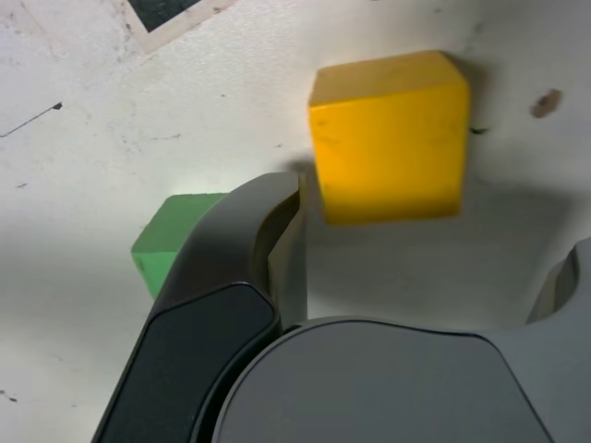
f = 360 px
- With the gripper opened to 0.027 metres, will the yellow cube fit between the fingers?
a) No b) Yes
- a
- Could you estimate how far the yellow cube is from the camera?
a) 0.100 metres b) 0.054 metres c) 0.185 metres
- a
